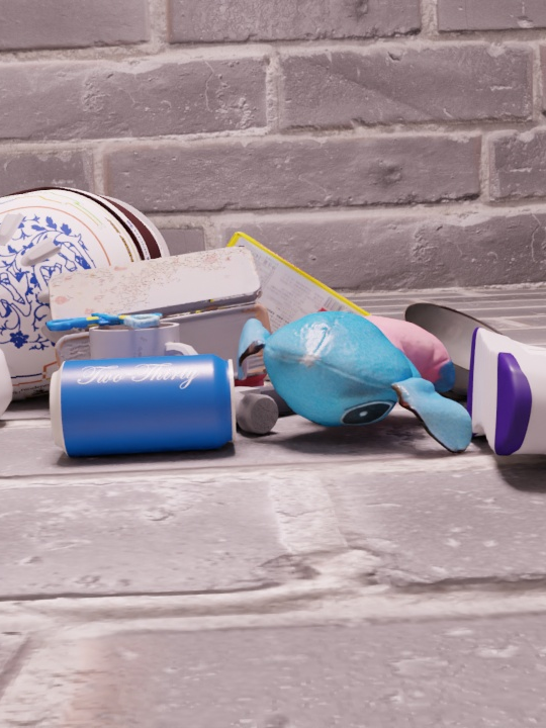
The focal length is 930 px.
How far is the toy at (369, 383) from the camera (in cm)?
79.9
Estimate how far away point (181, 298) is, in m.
0.903
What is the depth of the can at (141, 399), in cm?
76.4
